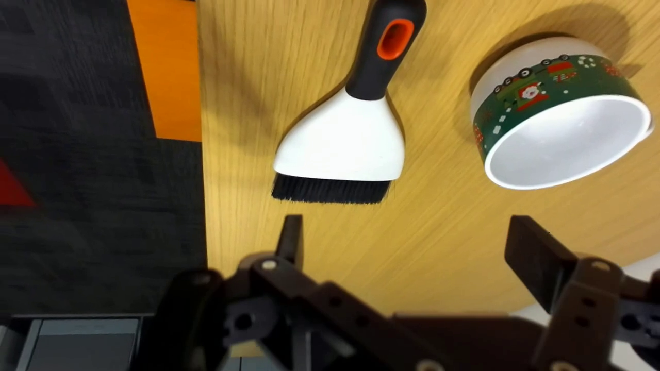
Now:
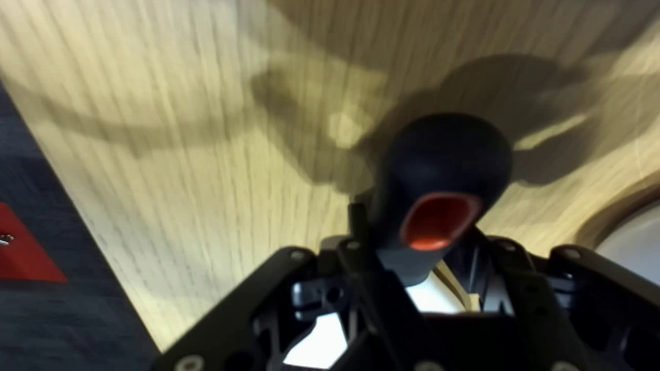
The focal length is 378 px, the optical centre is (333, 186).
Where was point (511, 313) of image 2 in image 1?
on the gripper
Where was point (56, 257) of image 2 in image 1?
[25, 180]
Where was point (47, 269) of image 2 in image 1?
[15, 192]
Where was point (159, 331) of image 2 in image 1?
[211, 159]
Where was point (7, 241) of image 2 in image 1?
out of view
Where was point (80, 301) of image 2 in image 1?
[49, 225]
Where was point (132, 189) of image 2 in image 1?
[235, 34]
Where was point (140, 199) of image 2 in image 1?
[237, 41]
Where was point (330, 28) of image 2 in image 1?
out of view
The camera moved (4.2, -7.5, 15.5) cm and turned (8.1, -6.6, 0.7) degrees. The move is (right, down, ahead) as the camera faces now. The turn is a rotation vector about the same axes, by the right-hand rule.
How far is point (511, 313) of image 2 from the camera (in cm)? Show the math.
In image 1: it moves with the camera, so can't triangulate
Depth ≈ 9.0 cm
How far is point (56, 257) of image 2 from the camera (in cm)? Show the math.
In image 1: (25, 180)
Lens distortion: small
With the camera's turn undone = (25, 180) rotated by (-8.1, 6.6, -0.7) degrees = (90, 235)
Parallax in x = 90 - 56 = 34 px
Pixels from centre = 90 - 333 = -243 px
Depth = (focal length × move right - pixels from centre × move ahead) / parallax = (378 × 4.2 - (-243) × 15.5) / 34 = (1587.6 - (-3766.5)) / 34 = 5354.1 / 34 = 157.5 cm
